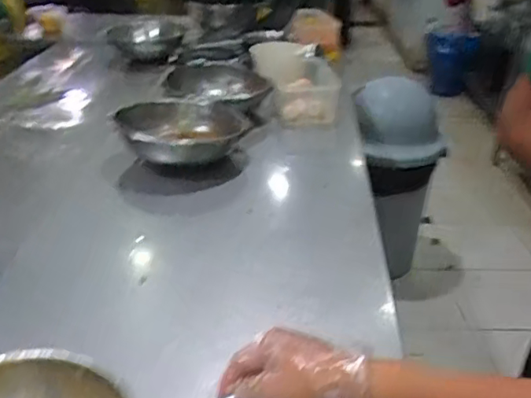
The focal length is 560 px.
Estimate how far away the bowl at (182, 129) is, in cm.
122.5
